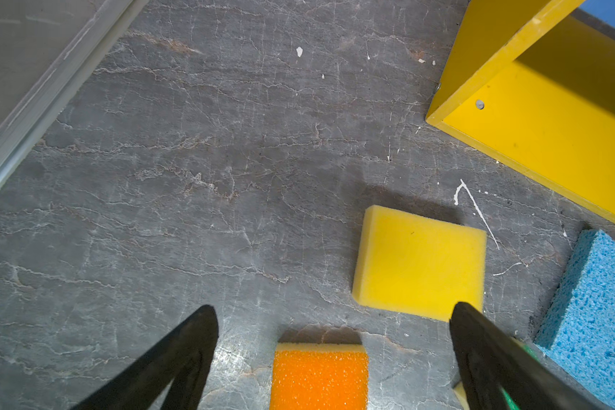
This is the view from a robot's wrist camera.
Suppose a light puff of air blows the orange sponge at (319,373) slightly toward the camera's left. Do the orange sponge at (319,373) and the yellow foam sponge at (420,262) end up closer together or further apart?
Further apart
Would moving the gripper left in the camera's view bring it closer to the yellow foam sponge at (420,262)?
No
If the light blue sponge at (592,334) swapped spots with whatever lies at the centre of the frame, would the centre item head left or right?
Right
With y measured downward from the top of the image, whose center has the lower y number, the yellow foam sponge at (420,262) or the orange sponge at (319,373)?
The yellow foam sponge
